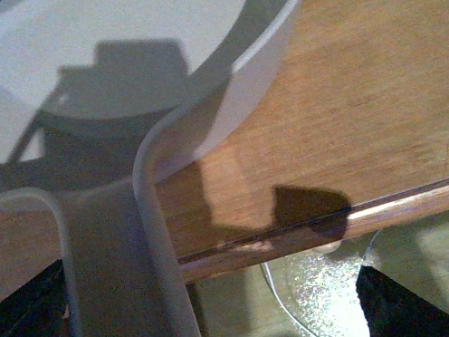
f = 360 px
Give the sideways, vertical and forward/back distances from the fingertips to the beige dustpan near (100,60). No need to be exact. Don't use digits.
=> Two inches to the left; one inch up; five inches forward
